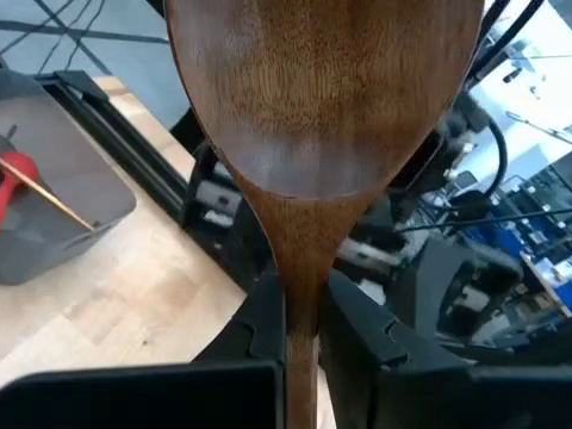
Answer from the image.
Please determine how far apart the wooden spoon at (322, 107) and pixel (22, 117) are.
About 0.452 meters.

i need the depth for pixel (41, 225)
About 0.331 meters.

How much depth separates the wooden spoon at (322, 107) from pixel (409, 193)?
About 0.126 meters.

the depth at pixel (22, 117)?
About 0.414 meters.

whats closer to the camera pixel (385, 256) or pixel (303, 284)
Pixel (303, 284).

